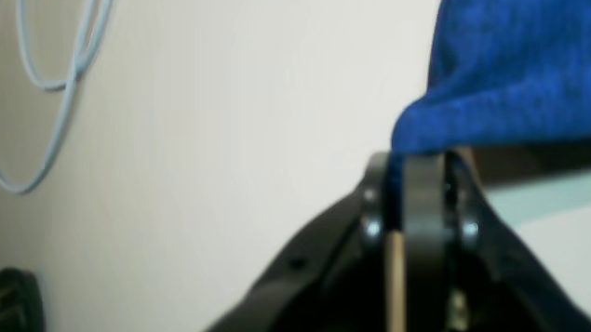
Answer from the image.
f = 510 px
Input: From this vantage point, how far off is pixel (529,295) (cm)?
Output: The depth is 6.7 cm.
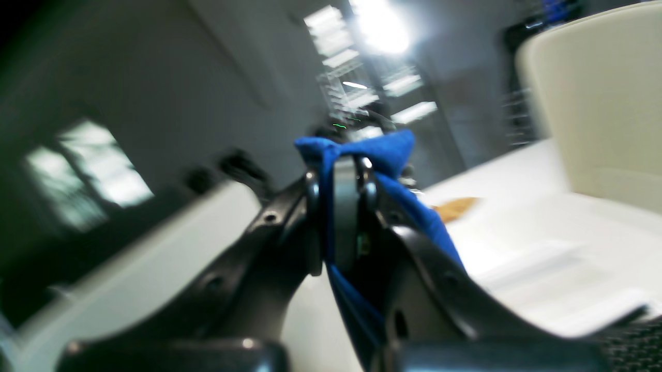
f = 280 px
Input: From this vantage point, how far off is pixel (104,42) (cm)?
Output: The depth is 247.8 cm.
